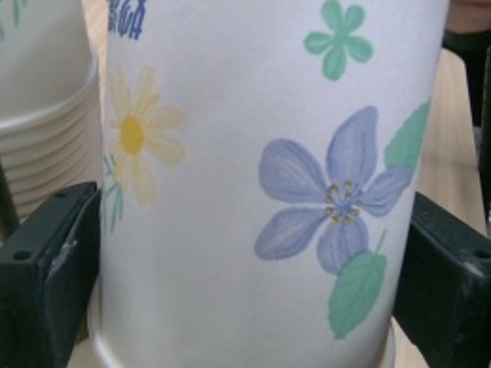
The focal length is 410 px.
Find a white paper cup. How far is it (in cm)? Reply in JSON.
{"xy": [273, 54], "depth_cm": 4.6}
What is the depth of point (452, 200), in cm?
28.5
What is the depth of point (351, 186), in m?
0.051
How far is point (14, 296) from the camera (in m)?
0.064
